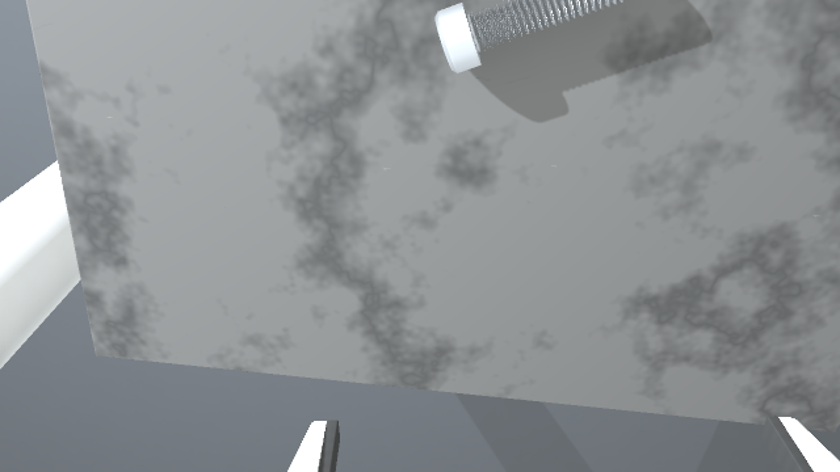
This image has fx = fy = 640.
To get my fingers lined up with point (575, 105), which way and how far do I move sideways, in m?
0.057 m right
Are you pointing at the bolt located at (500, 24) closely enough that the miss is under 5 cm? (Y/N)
Y
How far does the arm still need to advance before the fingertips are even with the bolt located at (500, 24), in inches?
8.6 in
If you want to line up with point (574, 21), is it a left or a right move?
Right
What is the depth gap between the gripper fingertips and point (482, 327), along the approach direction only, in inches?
9.5 in
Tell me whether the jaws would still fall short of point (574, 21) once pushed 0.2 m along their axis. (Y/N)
Y
